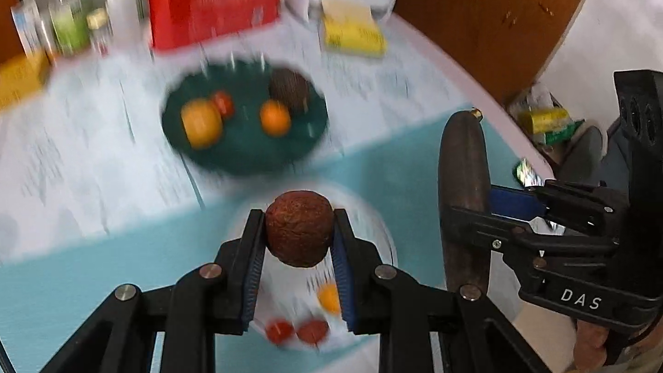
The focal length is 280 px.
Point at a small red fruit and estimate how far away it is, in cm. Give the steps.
Location: (223, 102)
Edge pixels: (216, 92), (232, 115)
Apparent size = √((232 - 216)² + (115 - 92)²) = 28 px
Real size ≈ 4.1 cm
Depth = focal length · real size / apparent size = 280 · 4.1 / 28 = 41.0 cm
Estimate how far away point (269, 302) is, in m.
0.267
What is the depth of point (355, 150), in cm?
41.4
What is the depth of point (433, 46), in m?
0.693
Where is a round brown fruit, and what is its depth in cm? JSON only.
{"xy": [299, 228], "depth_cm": 10.9}
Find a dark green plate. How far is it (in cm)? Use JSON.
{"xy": [244, 115], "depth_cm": 41.3}
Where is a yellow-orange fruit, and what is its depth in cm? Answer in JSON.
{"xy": [201, 123], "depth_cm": 34.0}
